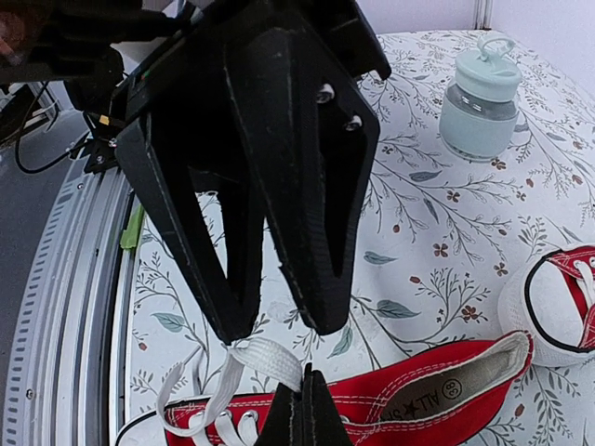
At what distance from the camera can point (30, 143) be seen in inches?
20.47

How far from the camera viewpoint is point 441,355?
14.1cm

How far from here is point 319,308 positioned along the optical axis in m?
0.077

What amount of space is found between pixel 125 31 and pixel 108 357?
0.904ft

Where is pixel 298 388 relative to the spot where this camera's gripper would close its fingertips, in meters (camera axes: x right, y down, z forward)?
(-0.001, -0.005, -0.013)

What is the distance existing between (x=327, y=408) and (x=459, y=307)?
17.9 centimetres

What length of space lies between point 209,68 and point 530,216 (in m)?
0.294

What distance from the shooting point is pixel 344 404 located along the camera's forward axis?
0.131 meters

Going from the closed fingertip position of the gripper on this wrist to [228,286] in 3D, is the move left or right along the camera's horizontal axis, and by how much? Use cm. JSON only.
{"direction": "left", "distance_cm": 2.4}

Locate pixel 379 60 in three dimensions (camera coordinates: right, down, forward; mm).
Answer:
(28, -56, 98)

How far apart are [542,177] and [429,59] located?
285 mm

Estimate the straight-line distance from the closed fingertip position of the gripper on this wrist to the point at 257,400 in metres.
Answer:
0.074

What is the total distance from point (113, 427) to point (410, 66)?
1.902 feet

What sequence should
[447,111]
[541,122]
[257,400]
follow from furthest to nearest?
[541,122] → [447,111] → [257,400]

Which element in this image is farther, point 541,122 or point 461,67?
point 541,122

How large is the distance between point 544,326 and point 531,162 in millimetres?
219

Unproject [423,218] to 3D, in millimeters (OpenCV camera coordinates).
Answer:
(108, -2, 260)

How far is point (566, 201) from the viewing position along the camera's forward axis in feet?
0.802

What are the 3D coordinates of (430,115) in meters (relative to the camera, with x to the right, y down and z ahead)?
(0.161, -0.128, 0.349)

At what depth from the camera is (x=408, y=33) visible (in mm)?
522

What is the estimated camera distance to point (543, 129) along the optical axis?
1.025ft

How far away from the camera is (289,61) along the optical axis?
6.5cm

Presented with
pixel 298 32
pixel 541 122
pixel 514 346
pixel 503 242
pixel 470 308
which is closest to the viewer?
pixel 298 32

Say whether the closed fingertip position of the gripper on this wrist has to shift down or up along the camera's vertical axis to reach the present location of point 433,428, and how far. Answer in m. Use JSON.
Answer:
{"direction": "down", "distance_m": 0.054}

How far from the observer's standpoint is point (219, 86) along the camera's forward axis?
89mm

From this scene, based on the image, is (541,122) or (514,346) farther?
(541,122)
